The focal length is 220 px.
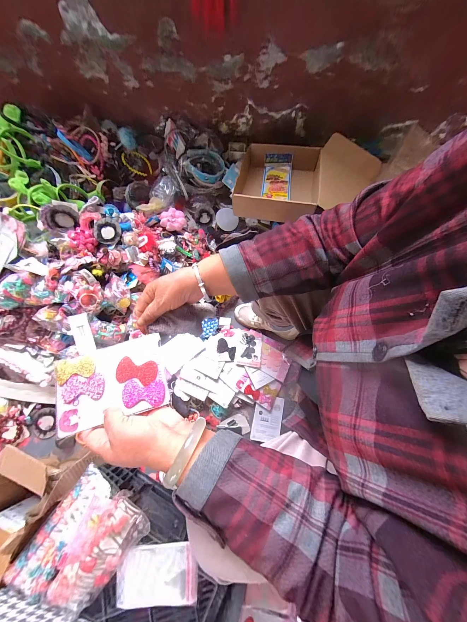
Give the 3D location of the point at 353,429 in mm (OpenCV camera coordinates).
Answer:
(119, 118, 216)

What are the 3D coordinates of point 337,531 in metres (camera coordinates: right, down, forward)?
(0.101, 0.214, 0.211)

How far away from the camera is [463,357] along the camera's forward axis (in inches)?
6.29

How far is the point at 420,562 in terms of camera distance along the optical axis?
5.47 inches

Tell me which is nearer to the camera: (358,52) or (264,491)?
(264,491)

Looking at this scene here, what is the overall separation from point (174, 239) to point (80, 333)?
47.8 cm

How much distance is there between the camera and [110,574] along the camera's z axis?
437 mm

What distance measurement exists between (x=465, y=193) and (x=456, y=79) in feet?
4.071

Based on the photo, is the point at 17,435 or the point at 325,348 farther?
the point at 17,435

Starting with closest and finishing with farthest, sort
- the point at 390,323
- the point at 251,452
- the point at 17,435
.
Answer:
the point at 390,323 → the point at 251,452 → the point at 17,435

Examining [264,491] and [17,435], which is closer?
[264,491]

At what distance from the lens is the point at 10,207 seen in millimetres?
746

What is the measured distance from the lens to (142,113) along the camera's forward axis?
1064 millimetres

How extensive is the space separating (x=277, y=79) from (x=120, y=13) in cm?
60.1

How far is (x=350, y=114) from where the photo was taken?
100.8 centimetres

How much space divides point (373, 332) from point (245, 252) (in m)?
0.193

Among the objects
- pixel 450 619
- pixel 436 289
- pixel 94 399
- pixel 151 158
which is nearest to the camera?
pixel 450 619

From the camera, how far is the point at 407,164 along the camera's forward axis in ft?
2.682

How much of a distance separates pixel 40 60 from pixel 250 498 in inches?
61.27

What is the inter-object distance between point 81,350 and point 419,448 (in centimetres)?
85.0

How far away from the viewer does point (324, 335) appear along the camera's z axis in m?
0.270

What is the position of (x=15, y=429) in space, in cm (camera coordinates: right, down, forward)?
(-70.8, 38.3, 70.7)

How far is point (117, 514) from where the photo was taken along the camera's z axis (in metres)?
0.456
